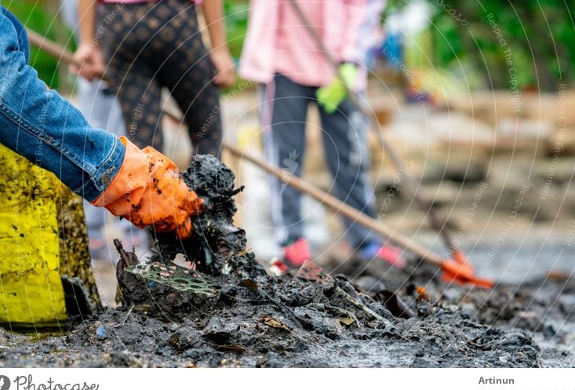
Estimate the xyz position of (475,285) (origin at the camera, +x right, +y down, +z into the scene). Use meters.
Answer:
(0.87, 0.41, 3.88)

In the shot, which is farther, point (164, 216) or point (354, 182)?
point (354, 182)

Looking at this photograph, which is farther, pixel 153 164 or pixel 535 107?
pixel 535 107

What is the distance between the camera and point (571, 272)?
506cm

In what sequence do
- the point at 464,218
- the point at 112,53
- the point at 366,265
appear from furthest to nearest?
the point at 464,218 → the point at 366,265 → the point at 112,53

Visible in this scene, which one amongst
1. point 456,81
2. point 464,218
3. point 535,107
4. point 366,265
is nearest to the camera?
point 366,265

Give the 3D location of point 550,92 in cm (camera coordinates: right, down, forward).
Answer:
(387, -150, 1241)

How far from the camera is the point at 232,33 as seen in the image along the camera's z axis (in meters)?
12.1

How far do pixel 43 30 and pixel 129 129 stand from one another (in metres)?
10.9

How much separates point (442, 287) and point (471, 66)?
1573 cm

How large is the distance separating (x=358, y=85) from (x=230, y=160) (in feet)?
4.10

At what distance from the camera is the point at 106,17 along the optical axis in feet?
11.0

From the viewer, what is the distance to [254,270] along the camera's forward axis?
98.5 inches

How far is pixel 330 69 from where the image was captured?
14.9 ft

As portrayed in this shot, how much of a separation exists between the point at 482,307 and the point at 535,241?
3.91 meters

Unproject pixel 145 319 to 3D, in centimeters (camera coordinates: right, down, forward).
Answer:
(-40, 35, 235)

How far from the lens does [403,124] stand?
29.4 ft

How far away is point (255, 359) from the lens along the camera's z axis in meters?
2.12

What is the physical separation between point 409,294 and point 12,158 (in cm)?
150

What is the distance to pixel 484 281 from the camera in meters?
3.98

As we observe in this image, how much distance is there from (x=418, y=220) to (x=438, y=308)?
508 centimetres

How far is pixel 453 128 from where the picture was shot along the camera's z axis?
992 cm

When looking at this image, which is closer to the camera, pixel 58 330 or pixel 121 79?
pixel 58 330
